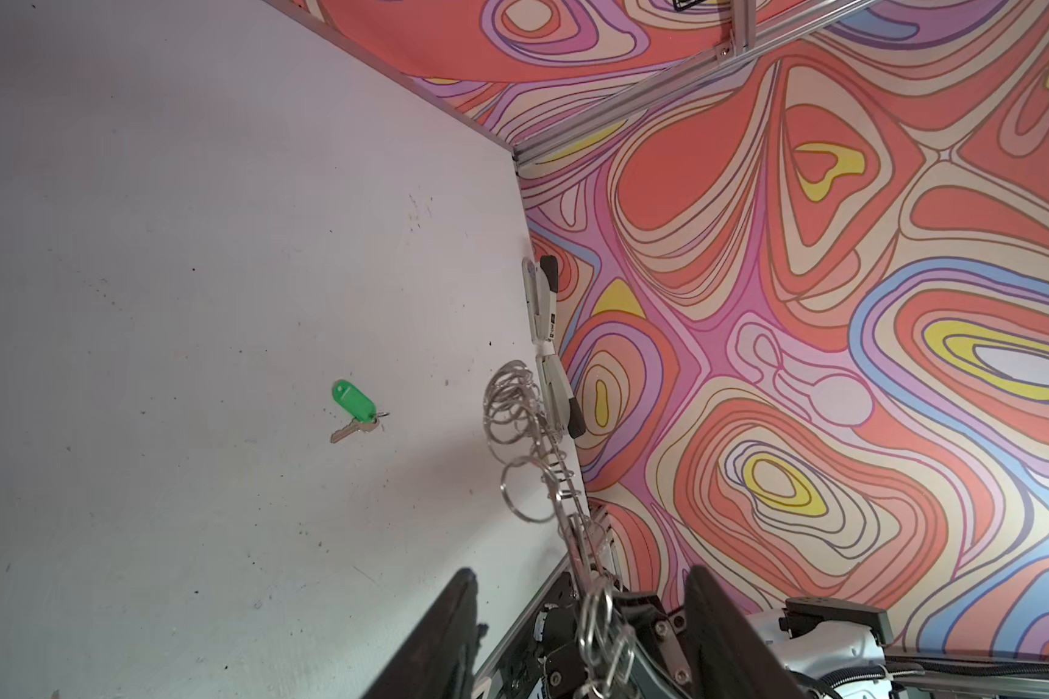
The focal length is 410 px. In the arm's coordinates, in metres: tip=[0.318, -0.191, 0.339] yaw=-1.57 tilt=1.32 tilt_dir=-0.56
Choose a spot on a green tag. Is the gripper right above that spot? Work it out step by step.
Green tag: at (353, 398)
Going straight down, the gripper lands at: (36, 596)
Error right in the picture ≈ 0.143 m
Error up in the picture ≈ 0.162 m
Picture right, in the arm's axes = (cos(yaw), sin(yaw)) = (cos(-1.57), sin(-1.57)) = (0.001, -1.000)
Picture up, in the arm's axes = (-sin(yaw), cos(yaw)) = (1.000, 0.001)
Move = error right · picture right + error up · picture up = 0.143 · (0.001, -1.000) + 0.162 · (1.000, 0.001) = (0.162, -0.143) m
New position = tip + move = (0.318, -0.191) + (0.162, -0.143) = (0.480, -0.334) m
Length of the move = √(0.162² + (-0.143)²) = 0.216 m
Lined up (within 0.02 m)? 0.216 ≥ 0.02, so no
